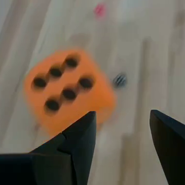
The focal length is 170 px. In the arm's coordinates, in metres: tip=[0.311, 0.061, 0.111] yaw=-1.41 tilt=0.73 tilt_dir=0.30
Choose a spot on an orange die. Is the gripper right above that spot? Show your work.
Orange die: pixel (68, 89)
Where the gripper would land: (130, 137)
Error right in the picture: about -0.057 m
Error up in the picture: about 0.038 m
Picture right, in the arm's axes = (cos(yaw), sin(yaw)) = (cos(-1.41), sin(-1.41)) = (0.160, -0.987)
Picture up, in the arm's axes = (-sin(yaw), cos(yaw)) = (0.987, 0.160)
Move = error right * picture right + error up * picture up = -0.057 * (0.160, -0.987) + 0.038 * (0.987, 0.160) = (0.028, 0.062) m
New position = tip + move = (0.311, 0.061) + (0.028, 0.062) = (0.339, 0.123) m
Distance to move = sqrt(0.028^2 + 0.062^2) = 0.068 m
Lined up (within 0.02 m)? 0.068 >= 0.02, so no
